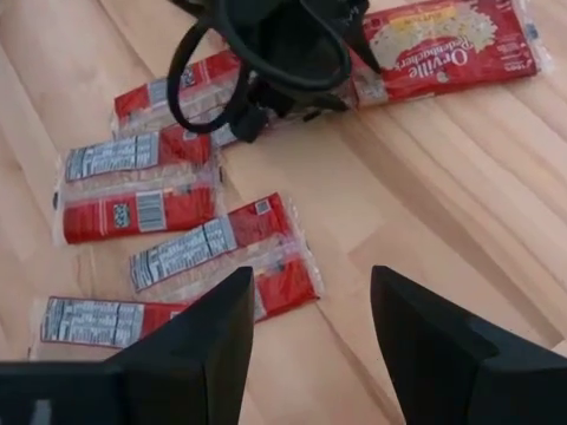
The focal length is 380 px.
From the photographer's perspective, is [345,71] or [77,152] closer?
[345,71]

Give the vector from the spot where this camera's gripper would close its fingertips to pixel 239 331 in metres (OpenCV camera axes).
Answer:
(-0.019, 0.006, -0.029)

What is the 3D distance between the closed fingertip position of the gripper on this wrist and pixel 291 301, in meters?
0.22

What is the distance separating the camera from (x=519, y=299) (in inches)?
11.92

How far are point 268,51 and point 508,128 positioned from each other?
0.744ft

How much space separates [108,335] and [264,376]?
144mm

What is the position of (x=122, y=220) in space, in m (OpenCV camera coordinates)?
(-0.157, 0.007, 0.369)

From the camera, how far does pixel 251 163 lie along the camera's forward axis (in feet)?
1.23

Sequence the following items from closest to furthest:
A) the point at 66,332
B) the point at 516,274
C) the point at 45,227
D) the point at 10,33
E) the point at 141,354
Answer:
the point at 141,354 < the point at 516,274 < the point at 66,332 < the point at 45,227 < the point at 10,33

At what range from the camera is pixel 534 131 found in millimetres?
334

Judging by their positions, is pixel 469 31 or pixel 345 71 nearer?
pixel 345 71

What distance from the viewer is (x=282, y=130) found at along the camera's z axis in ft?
1.24

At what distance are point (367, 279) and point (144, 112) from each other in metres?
0.28

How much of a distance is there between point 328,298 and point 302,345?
0.04 metres

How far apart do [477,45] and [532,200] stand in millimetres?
150

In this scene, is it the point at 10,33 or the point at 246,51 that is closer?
the point at 246,51

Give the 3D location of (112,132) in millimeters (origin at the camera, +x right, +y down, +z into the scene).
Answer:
(-187, -87, 417)

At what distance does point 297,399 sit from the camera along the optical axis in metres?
0.31

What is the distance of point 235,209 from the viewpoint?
366 millimetres

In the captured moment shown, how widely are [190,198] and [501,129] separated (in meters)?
0.29

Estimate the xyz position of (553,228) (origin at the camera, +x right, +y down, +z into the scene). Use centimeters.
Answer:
(22.1, 1.3, 31.1)

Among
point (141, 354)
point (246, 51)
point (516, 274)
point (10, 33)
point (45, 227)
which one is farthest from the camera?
point (10, 33)

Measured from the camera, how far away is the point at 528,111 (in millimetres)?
339

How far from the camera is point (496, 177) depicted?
32.9cm

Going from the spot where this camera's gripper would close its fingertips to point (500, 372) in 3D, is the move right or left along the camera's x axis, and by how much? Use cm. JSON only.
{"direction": "right", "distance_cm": 2.1}

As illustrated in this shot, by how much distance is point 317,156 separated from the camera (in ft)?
1.20

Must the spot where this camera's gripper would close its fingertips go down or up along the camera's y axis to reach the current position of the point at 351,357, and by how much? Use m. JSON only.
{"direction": "down", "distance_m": 0.100}
